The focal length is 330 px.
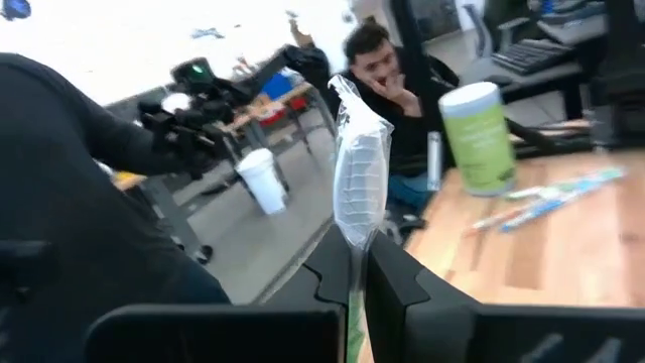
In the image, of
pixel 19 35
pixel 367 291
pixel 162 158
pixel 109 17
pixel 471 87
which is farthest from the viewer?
pixel 109 17

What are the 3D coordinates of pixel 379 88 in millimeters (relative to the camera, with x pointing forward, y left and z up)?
(1246, -217, 359)

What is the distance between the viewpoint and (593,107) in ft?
2.124

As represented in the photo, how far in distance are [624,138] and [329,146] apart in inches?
163.00

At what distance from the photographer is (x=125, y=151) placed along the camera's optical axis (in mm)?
786

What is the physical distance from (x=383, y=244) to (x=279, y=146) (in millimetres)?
4168

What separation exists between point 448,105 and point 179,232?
2.830 m

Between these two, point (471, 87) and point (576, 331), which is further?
point (471, 87)

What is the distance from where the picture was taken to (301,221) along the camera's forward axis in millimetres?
2991

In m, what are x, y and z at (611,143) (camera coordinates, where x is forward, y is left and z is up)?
(0.640, -0.569, 0.077)

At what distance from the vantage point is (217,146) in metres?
0.736

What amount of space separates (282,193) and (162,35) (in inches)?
118.47

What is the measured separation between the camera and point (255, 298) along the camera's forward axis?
2.204 m

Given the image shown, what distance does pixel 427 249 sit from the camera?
2.009 ft

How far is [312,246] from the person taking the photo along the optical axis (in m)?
2.510

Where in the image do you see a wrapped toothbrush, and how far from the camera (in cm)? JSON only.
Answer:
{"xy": [360, 171], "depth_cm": 9.2}

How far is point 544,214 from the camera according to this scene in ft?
1.851

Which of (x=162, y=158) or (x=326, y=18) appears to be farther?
(x=326, y=18)
